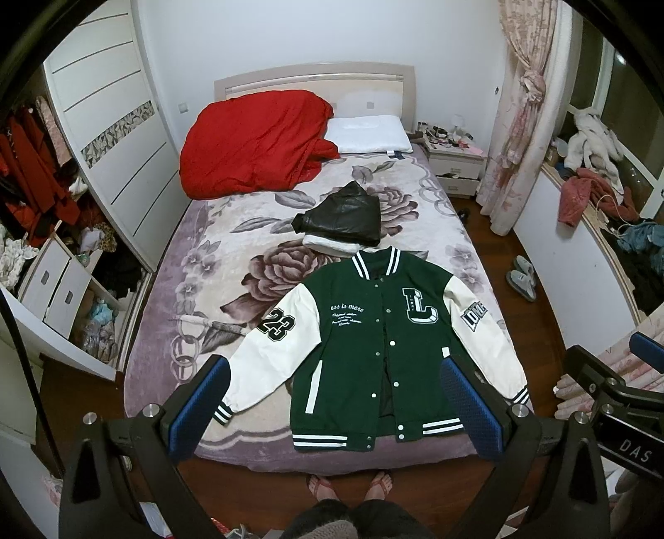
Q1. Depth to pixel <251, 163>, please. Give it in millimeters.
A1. 1242 mm

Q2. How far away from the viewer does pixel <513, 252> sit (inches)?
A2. 63.9 in

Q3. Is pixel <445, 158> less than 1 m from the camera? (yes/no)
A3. no

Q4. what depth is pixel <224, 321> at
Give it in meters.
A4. 0.871 m

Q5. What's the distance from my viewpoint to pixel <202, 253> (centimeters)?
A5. 107.5 cm

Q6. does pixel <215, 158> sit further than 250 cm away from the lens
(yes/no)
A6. no

